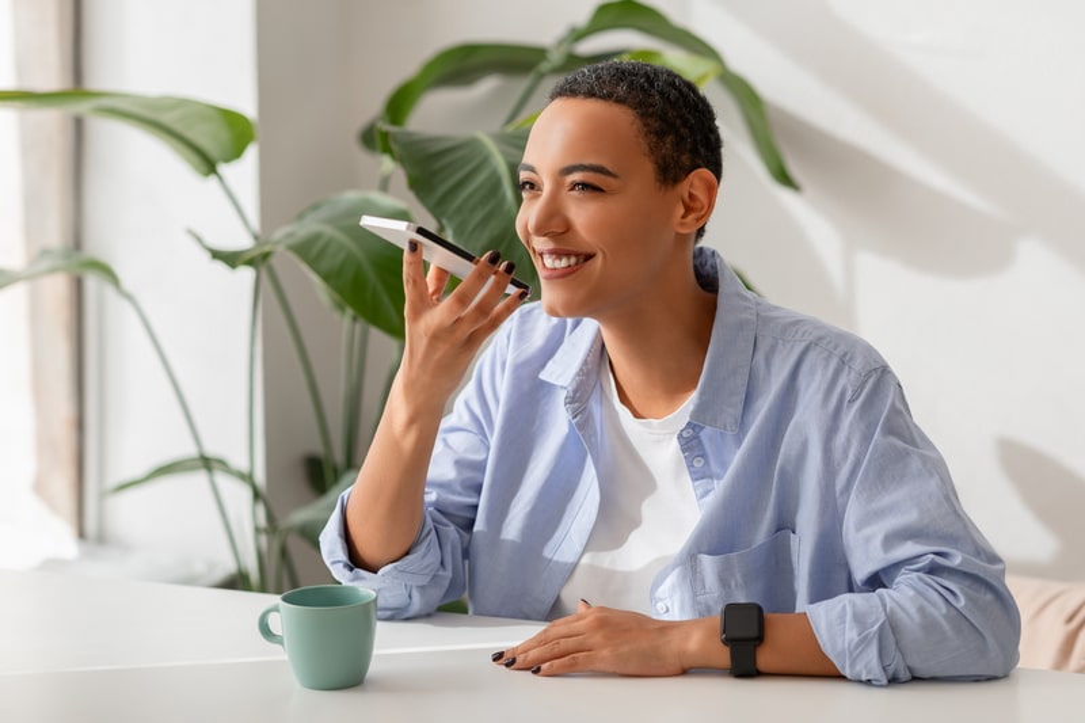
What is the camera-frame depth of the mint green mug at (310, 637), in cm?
210.7
